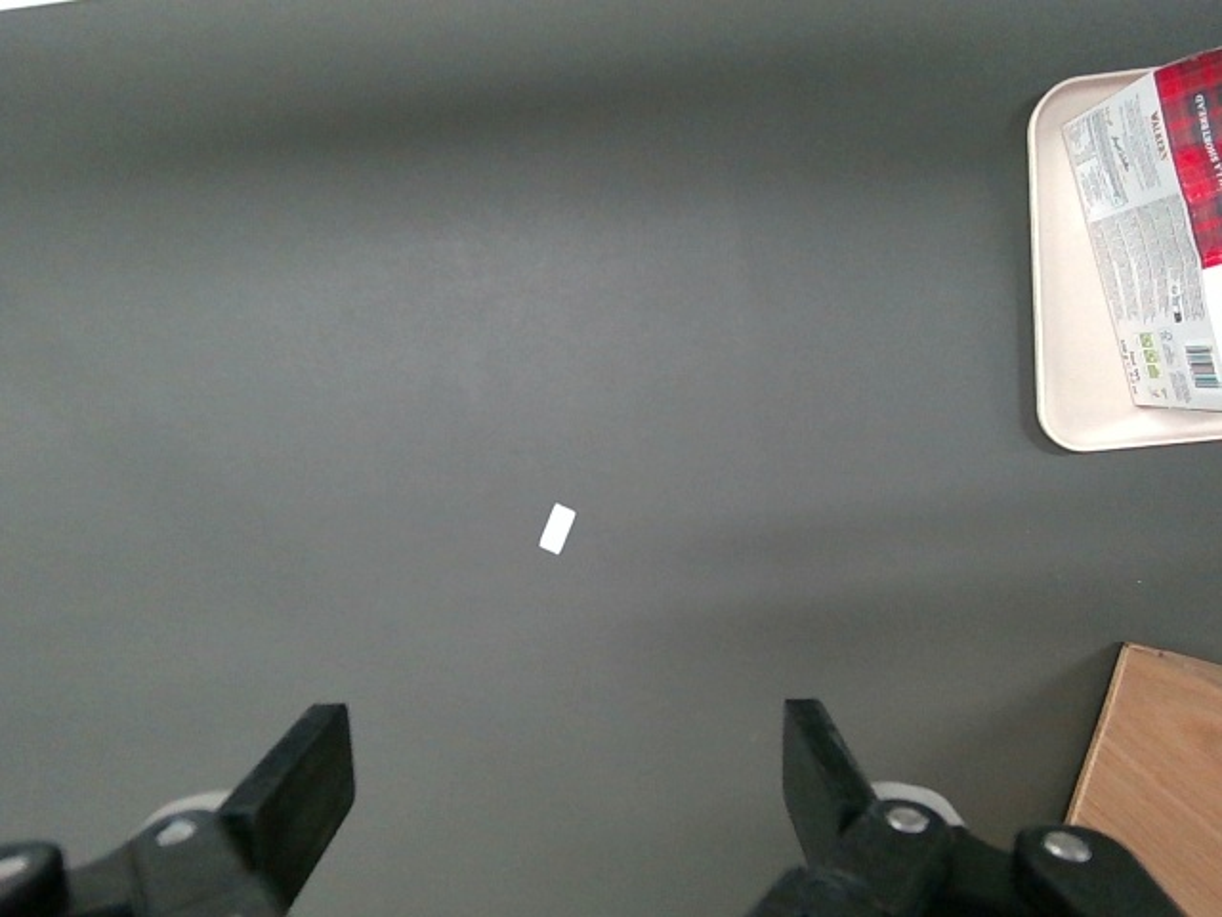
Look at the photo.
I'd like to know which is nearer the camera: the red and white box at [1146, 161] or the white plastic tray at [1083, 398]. The red and white box
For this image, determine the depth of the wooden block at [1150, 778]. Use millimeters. 513 mm
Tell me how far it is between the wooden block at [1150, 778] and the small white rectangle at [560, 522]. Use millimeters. 453 mm
